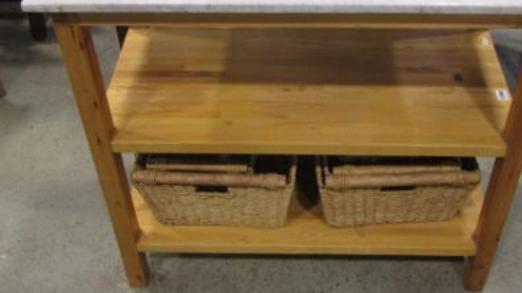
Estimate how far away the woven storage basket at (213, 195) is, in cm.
134.3
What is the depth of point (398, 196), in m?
1.34
